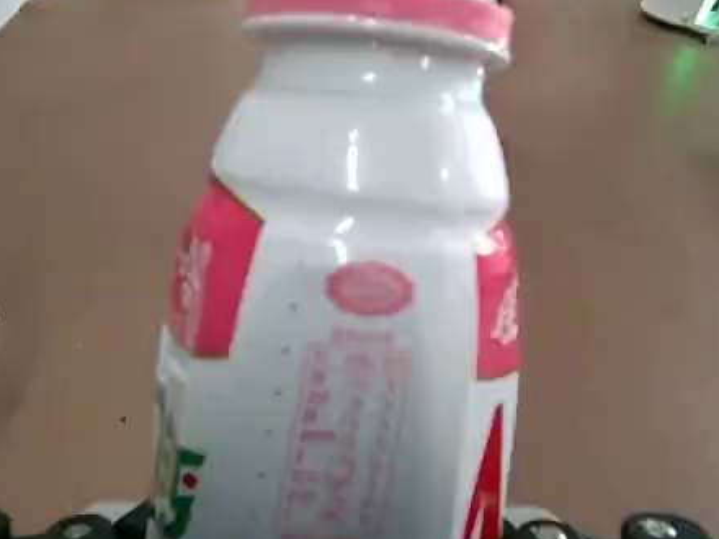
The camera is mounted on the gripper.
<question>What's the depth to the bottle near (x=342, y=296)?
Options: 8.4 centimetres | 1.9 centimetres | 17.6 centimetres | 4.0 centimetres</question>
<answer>8.4 centimetres</answer>
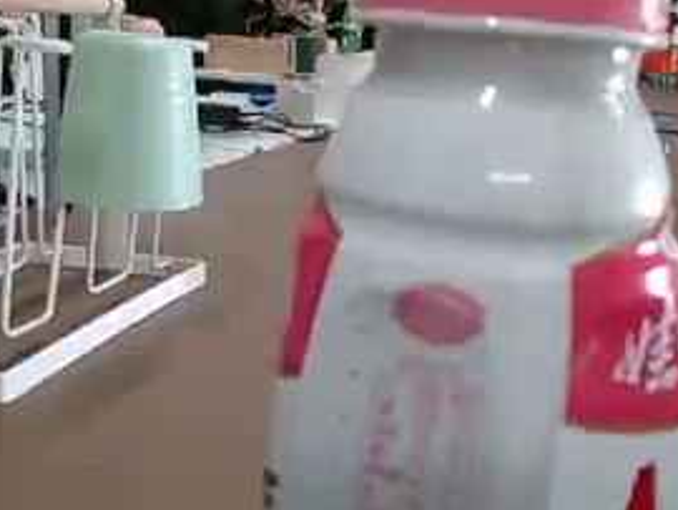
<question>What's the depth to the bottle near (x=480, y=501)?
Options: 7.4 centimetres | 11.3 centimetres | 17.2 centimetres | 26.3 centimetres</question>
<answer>11.3 centimetres</answer>
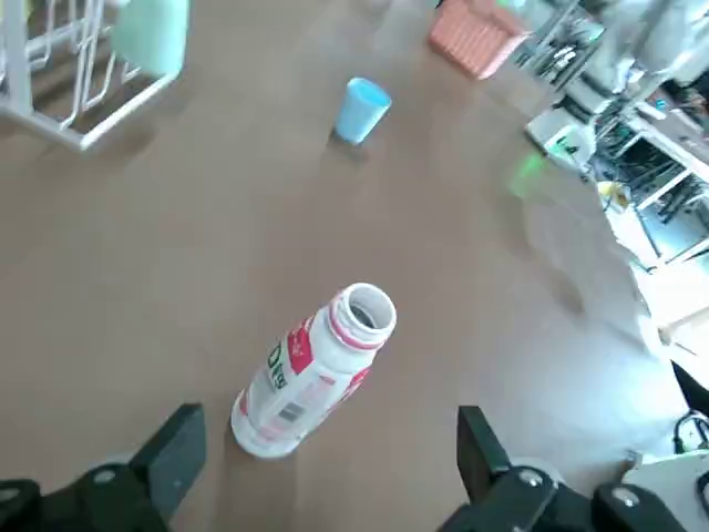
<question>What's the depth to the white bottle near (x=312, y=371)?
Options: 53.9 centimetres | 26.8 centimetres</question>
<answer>26.8 centimetres</answer>
